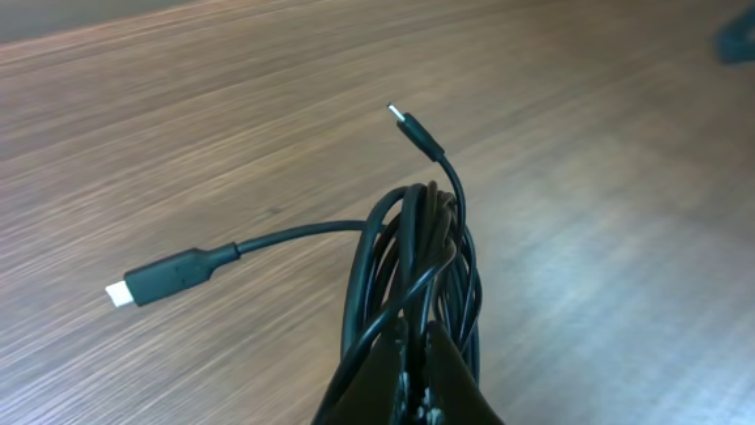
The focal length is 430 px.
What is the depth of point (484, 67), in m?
0.410
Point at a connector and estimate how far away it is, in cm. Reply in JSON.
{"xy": [158, 280], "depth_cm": 25.4}
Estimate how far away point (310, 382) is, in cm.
25.0
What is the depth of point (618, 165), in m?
0.394
